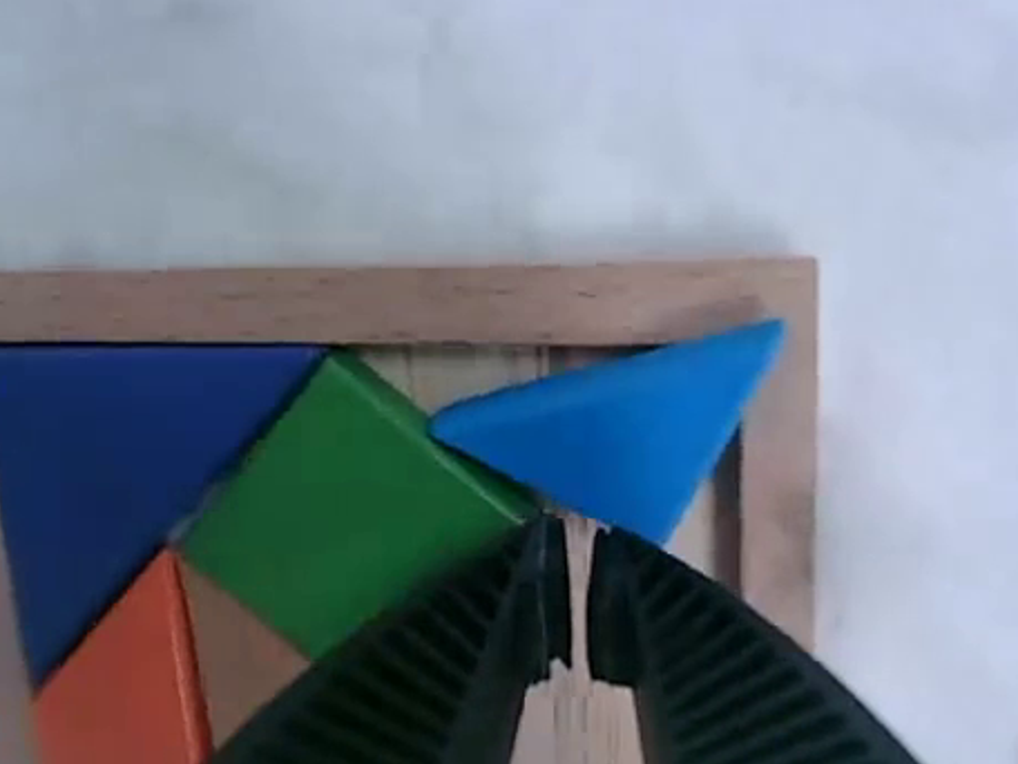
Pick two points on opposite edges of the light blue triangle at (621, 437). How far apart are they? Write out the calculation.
Physical size ≈ 2.3 cm
Endpoints: (602, 359), (646, 540)
Size in the image = sqrt((646 - 602)^2 + (540 - 359)^2) = 186 px
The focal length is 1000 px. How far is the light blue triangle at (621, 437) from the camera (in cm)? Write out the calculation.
Distance = focal length * physical size / size in the image = 1000 * 2.3 / 186 = 12.4 cm
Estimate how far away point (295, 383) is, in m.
0.13
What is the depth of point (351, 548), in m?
0.13
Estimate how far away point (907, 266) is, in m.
0.13
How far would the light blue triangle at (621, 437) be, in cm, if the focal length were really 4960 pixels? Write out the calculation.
Distance = focal length * physical size / size in the image = 4960 * 2.3 / 186 = 61.3 cm
